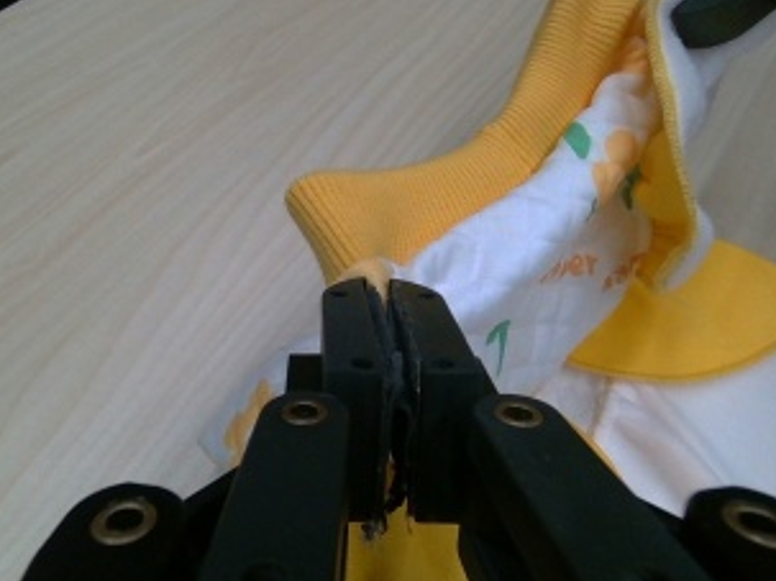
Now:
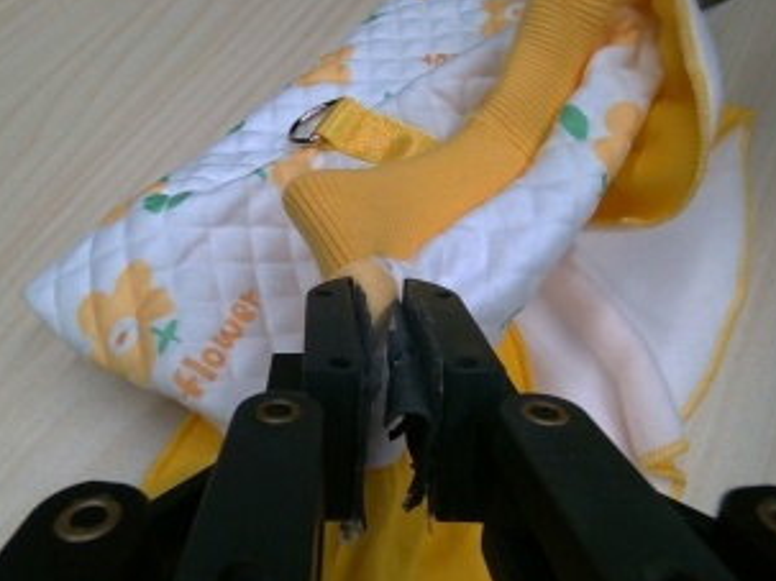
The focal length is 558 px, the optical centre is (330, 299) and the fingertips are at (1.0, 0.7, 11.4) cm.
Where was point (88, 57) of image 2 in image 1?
[234, 202]
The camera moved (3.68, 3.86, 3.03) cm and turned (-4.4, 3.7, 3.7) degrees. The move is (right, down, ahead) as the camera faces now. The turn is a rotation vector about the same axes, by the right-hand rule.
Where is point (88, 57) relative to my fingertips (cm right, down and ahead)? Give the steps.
Match in image 1: (234, 202)
Lens distortion: small
Without the rotation = (234, 202) rotated by (4.4, -3.7, -3.7) degrees = (187, 163)
Shift in y = 163 − 57 = 106 px
Pixels from centre = 163 − 299 = -136 px
Depth = (focal length × move down − pixels from centre × move ahead) ÷ shift = (558 × 3.86 − (-136) × 3.03) ÷ 106 = (2153.88 − (-412.08)) ÷ 106 = 2565.96 ÷ 106 = 24.2 cm
Right of the camera = (x − centre x) × depth ÷ focal length = (88 − 330) × 24.2 ÷ 558 = -10.5 cm
Down from the camera = (y − centre y) × depth ÷ focal length = (57 − 299) × 24.2 ÷ 558 = -10.5 cm
Offset = (right, down, depth) − fingertips = (-10.5, -10.5, 24.2) − (1.0, 0.7, 11.4) = (-11.5, -11.2, 12.8) cm
If I closed now, would that point be between the fingertips? no
